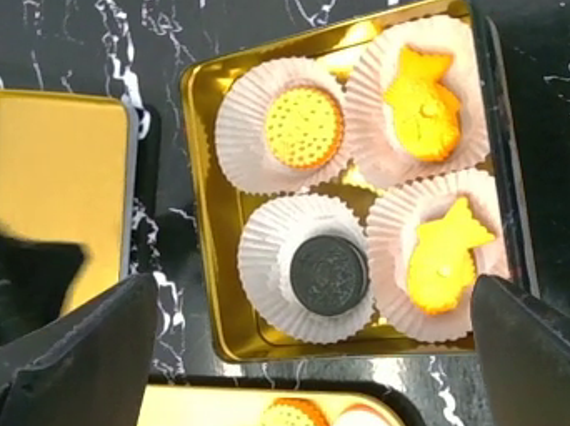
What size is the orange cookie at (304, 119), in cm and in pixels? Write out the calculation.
Actual span ≈ 4.7 cm
Endpoints: (304, 87), (304, 168)
Apparent span = 168 − 87 = 81 px
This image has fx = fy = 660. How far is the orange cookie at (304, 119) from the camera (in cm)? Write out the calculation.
Distance = focal length × actual span ÷ apparent span = 660 × 4.7 ÷ 81 = 38.3 cm
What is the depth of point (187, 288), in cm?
43.6
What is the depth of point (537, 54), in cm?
33.6
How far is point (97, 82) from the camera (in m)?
0.467
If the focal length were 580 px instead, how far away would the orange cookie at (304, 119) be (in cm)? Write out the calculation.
Distance = focal length × actual span ÷ apparent span = 580 × 4.7 ÷ 81 = 33.7 cm
